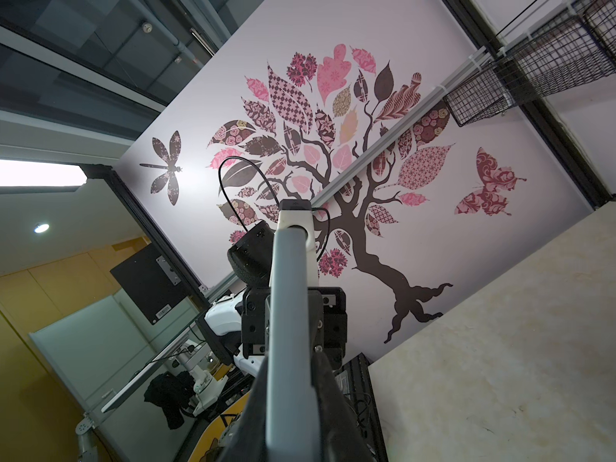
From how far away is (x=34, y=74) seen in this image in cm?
200.7

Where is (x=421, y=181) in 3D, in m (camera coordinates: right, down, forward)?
(0.321, -0.134, 0.748)

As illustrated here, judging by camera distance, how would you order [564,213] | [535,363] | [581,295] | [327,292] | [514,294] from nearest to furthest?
1. [327,292]
2. [535,363]
3. [581,295]
4. [514,294]
5. [564,213]

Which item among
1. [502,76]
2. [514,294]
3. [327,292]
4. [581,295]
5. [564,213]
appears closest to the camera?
[327,292]

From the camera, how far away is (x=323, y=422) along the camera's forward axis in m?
0.07

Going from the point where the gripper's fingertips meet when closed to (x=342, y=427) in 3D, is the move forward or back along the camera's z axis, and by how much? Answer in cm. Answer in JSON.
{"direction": "back", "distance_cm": 3.2}

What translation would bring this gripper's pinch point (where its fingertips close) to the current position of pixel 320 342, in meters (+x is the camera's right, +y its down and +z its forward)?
(0.014, 0.040, 0.126)

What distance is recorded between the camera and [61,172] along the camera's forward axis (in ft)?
2.03

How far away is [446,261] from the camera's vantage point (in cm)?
77.8

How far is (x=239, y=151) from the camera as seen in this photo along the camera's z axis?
30.27 inches

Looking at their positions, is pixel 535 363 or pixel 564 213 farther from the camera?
pixel 564 213

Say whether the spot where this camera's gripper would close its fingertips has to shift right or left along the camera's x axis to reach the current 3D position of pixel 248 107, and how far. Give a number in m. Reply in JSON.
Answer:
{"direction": "left", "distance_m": 0.175}

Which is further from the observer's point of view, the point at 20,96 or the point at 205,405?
the point at 20,96

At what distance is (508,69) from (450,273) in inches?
20.03

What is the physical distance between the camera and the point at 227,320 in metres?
0.50

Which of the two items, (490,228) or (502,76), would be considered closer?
(502,76)

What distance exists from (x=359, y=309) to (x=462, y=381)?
325mm

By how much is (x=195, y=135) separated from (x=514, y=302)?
924mm

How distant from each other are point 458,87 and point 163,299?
1.10 metres

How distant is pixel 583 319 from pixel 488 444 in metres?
0.26

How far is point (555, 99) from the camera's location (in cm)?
64.4

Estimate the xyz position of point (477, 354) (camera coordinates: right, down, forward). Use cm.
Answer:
(35.0, 23.7, 56.1)

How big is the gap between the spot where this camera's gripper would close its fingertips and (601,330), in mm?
600

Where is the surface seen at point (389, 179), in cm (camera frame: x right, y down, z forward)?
(23.4, -14.1, 75.4)

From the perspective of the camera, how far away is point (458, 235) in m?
0.76

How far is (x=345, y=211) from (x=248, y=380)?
889 mm

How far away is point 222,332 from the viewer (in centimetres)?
53.0
